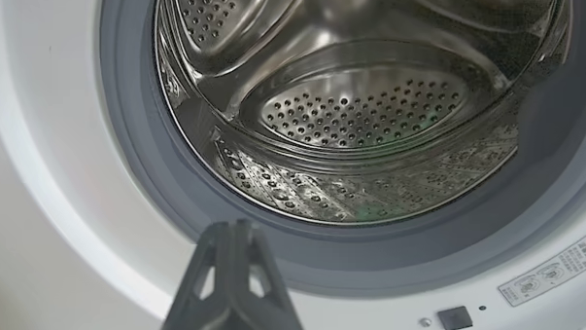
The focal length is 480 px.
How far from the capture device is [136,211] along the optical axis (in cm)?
38.6

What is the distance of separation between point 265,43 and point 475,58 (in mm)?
289

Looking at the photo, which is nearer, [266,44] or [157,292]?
[157,292]

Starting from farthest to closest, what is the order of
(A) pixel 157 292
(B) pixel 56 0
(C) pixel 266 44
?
(C) pixel 266 44
(A) pixel 157 292
(B) pixel 56 0

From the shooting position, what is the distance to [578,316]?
14.53 inches

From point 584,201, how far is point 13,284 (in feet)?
1.539

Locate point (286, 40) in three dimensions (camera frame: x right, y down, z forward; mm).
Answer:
(-12, -173, 696)

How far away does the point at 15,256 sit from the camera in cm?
39.8

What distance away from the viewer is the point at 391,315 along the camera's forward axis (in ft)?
1.339

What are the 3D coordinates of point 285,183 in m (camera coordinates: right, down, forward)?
(-0.014, 0.030, 0.741)

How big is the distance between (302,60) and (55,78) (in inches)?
16.70

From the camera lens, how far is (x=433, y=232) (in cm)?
40.3

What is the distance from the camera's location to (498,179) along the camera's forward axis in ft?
1.297

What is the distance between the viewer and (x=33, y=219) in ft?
1.228

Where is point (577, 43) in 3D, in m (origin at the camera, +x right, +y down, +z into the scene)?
(0.169, -0.072, 0.312)

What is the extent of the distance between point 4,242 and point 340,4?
503 mm

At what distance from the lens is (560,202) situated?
338mm

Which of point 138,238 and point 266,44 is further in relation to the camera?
point 266,44

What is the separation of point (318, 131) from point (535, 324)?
0.453 m

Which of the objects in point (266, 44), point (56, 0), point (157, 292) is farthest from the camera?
point (266, 44)

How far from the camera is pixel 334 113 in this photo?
2.485 feet

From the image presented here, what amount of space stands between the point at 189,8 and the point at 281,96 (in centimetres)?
18.2
